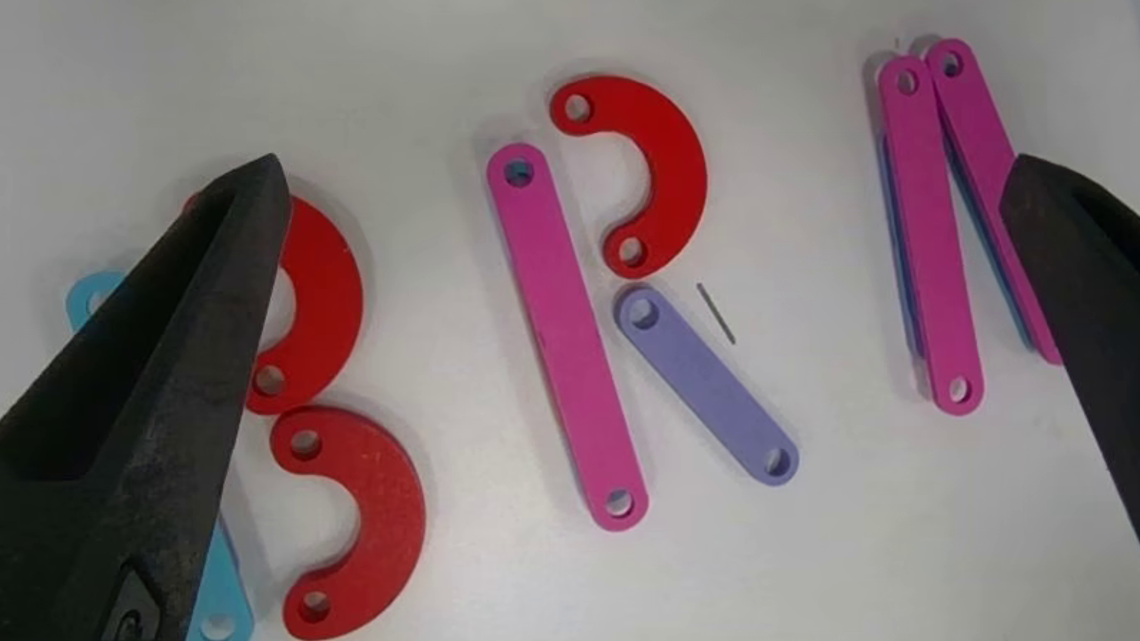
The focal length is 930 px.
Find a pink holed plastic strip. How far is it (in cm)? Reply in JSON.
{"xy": [522, 186], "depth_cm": 29.7}
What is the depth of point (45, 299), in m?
0.272
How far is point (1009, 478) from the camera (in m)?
0.349
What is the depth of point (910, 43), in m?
0.340
